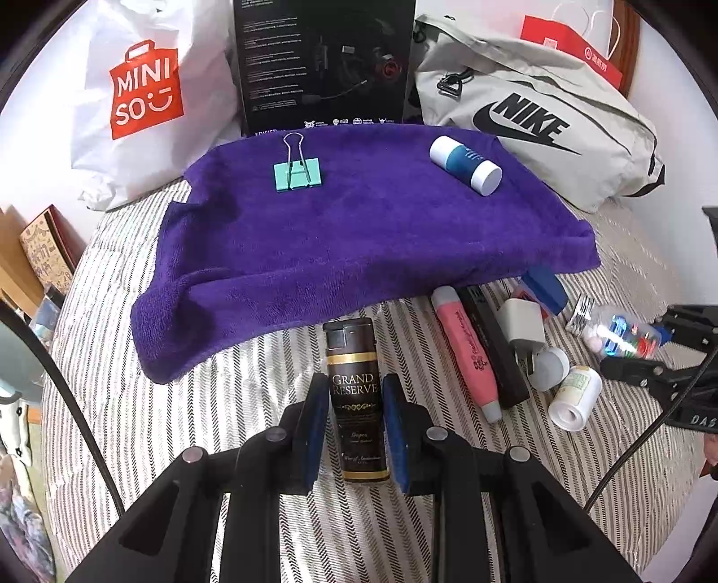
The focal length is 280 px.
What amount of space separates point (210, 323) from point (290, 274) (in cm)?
5.5

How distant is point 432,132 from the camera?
265mm

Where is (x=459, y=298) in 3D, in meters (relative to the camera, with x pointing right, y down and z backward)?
(0.065, -0.008, -0.162)

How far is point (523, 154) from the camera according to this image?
0.259 metres

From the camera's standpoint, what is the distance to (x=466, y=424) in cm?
13.3

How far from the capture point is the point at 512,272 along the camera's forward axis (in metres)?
0.175

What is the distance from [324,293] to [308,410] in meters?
0.072

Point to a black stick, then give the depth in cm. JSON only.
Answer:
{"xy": [494, 345], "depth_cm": 13.9}

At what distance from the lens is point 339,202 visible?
8.62 inches

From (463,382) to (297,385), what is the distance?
93mm

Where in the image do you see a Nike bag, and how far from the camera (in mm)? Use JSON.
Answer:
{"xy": [539, 117], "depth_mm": 213}

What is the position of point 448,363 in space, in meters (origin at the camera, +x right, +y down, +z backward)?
(0.054, 0.030, -0.152)

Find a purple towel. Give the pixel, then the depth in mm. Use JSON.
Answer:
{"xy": [359, 233], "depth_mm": 199}

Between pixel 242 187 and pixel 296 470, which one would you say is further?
pixel 242 187

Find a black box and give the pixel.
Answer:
(328, 63)

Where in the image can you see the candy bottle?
[624,334]

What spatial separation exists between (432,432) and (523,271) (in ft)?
0.515

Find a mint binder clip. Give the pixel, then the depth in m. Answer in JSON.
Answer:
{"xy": [297, 177], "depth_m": 0.225}

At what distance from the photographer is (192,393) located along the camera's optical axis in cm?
13.7

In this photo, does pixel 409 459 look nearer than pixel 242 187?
Yes

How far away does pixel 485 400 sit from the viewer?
0.131 m

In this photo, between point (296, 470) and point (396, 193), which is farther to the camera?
point (396, 193)

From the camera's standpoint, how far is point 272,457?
69 millimetres
